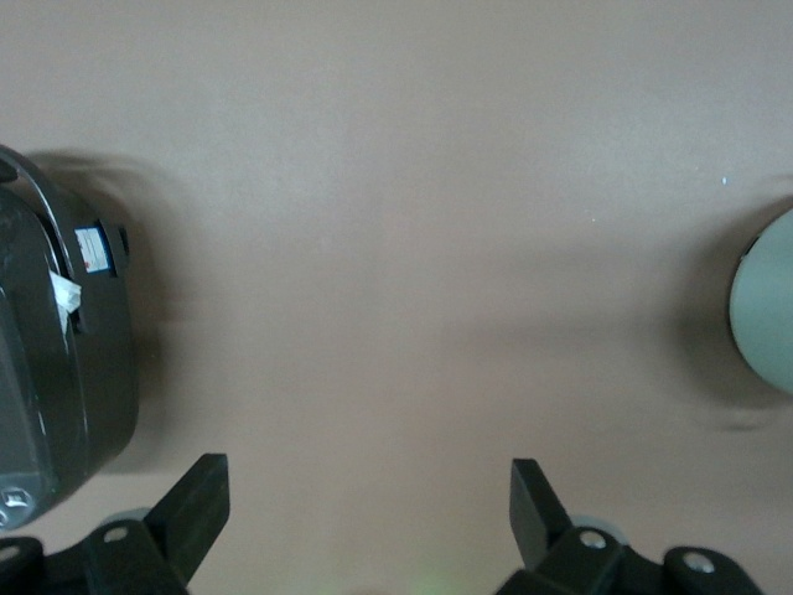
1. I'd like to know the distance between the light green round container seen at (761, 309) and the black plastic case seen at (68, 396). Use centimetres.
72.8 centimetres
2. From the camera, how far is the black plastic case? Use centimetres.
46.8 centimetres
